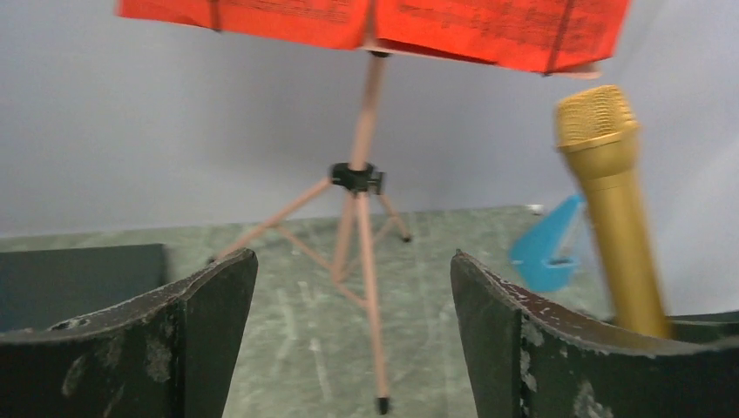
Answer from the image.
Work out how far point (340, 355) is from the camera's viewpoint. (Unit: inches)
About 22.6 in.
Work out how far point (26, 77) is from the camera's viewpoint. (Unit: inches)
About 19.7 in.
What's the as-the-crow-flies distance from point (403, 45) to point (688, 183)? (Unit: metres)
About 0.648 m.
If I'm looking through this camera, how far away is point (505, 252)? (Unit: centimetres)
About 82.2 cm.
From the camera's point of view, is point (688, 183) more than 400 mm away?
Yes.
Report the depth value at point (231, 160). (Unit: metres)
About 0.665 m.
